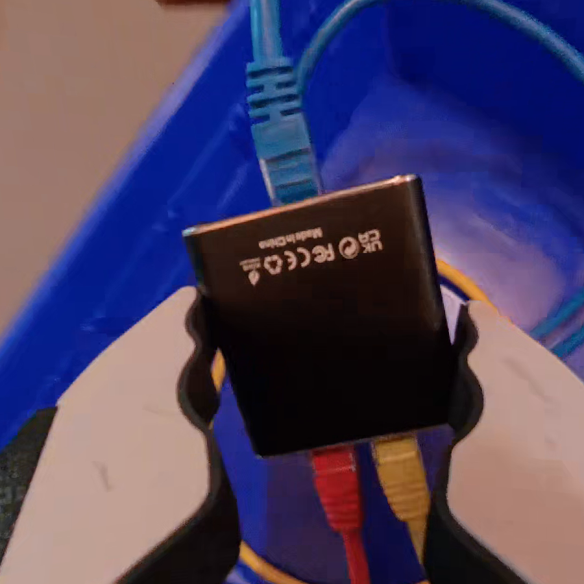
Tell me if pixel x=69, y=348 is farther away than pixel x=187, y=277. True or false? false
Camera distance of pixel x=235, y=462? Report lengths in cm. around 25.7 cm
What distance is pixel x=375, y=395 from the camera at? Report lengths in cm. around 11.9 cm
How far off is pixel x=187, y=277 from pixel x=235, y=462? Report lengths in cm. around 9.6 cm
How far into the scene is pixel x=162, y=107, counting from the camera? Report lengths in cm. around 18.4 cm
Let me know the depth of pixel x=394, y=259. Report lengths in cm. around 11.4 cm
